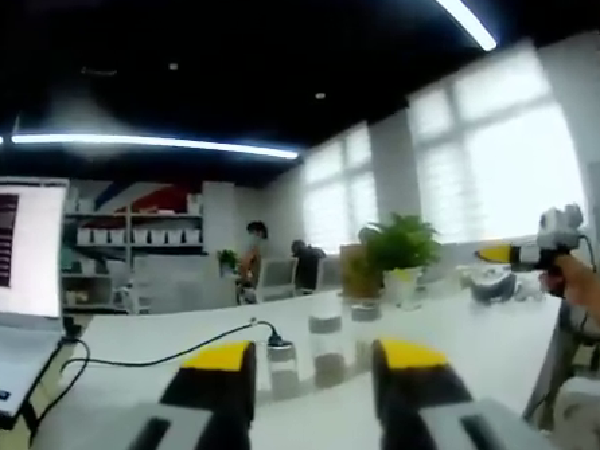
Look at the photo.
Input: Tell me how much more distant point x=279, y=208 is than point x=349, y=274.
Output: Point x=279, y=208 is farther from the camera than point x=349, y=274 by 13.9ft.
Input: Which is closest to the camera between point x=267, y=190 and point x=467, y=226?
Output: Between point x=467, y=226 and point x=267, y=190, the nearer to the camera turns out to be point x=467, y=226.
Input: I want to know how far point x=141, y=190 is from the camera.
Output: Point x=141, y=190 sits 15.6ft from the camera.
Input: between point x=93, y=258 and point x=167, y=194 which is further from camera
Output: When point x=93, y=258 and point x=167, y=194 are compared by camera distance, the farther is point x=167, y=194.
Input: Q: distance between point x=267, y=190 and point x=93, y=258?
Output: Point x=267, y=190 and point x=93, y=258 are 12.4ft apart.
